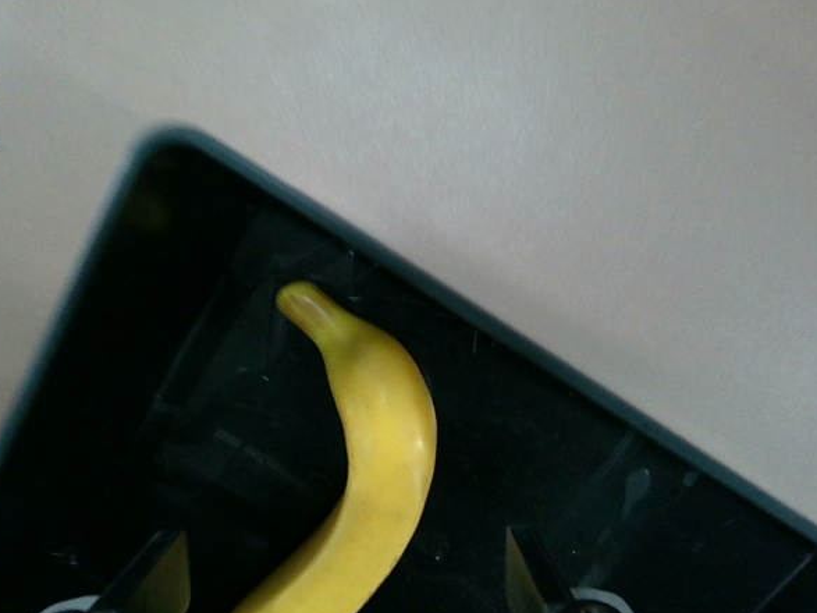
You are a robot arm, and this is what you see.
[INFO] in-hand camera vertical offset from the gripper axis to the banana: 1.8in down
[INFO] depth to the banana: 8.8in
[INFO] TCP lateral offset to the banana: 0.5in left
